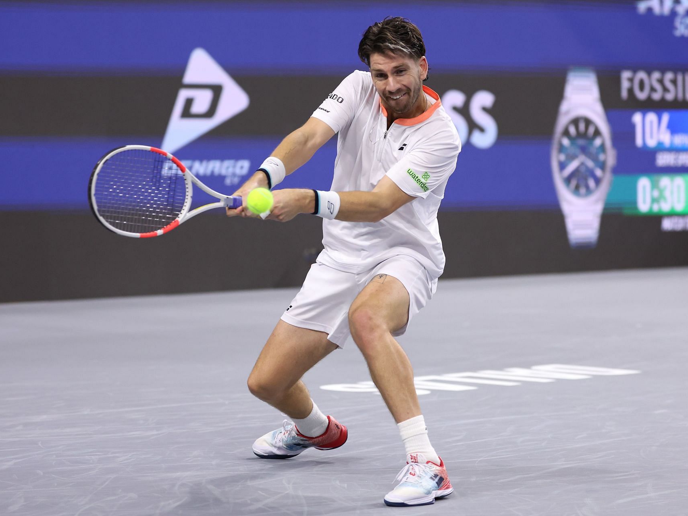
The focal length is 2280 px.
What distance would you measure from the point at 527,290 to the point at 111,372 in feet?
31.0

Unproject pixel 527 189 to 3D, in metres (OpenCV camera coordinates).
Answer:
(1.94, -0.73, 24.06)

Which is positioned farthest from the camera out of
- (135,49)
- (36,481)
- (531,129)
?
(531,129)

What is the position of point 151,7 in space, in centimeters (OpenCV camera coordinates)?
(-170, -221, 2016)

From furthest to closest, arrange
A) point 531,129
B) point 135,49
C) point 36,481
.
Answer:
point 531,129
point 135,49
point 36,481

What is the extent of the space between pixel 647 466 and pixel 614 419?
5.52ft

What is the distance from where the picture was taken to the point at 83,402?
410 inches

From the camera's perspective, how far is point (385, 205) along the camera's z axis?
728 centimetres

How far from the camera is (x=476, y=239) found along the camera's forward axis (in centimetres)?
2347

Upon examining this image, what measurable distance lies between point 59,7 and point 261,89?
2.55 m

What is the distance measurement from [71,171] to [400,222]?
1212 cm

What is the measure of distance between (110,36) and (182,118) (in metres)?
1.11

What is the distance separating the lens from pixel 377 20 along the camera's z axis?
73.2 ft

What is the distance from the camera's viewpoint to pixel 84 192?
19.8m

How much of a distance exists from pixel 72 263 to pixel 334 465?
474 inches

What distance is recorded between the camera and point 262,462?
8.02 metres

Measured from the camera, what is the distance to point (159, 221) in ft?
48.5

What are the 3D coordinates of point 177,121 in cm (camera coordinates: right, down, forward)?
(-149, -122, 2041)

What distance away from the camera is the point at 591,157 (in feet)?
81.3

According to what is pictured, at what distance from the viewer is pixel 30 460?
314 inches

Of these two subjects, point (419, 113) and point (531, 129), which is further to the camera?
point (531, 129)

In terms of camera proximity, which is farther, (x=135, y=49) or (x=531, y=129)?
(x=531, y=129)
